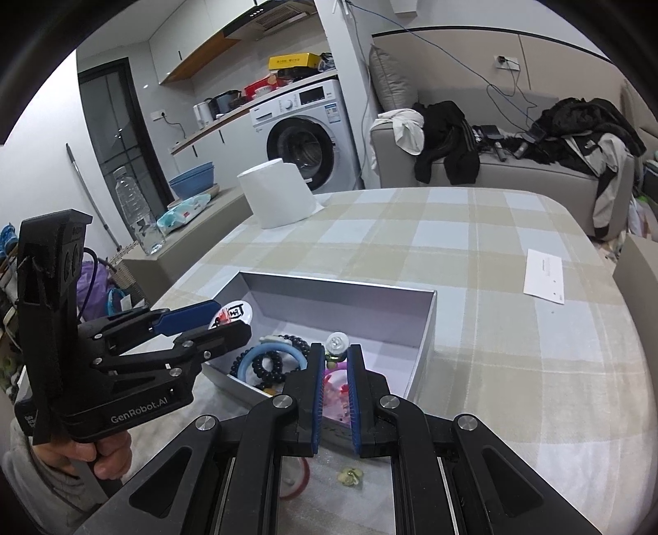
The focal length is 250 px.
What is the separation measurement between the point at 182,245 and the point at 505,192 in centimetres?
66.8

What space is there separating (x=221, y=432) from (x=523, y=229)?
1.288ft

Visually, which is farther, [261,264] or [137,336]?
[261,264]

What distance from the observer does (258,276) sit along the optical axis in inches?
8.86

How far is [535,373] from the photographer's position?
0.468 feet

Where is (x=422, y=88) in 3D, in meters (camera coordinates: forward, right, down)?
(1.146, 0.526, -1.215)

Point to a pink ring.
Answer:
(296,481)

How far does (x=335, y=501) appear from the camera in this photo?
0.117m

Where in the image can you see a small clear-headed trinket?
(337,343)

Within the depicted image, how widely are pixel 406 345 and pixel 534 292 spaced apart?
5.82 inches

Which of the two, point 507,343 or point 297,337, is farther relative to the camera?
point 297,337

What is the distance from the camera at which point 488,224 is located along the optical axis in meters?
0.313

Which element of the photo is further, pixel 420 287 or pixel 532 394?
pixel 420 287

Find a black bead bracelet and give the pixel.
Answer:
(267, 368)

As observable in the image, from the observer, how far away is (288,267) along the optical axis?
1.132ft

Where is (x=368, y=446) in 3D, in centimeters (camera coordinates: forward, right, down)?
(6.1, 0.9, 4.5)

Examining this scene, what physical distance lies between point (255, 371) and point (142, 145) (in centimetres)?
248.0

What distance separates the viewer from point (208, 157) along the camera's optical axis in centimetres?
167.9

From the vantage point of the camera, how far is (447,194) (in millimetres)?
419

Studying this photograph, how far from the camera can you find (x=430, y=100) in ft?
3.799
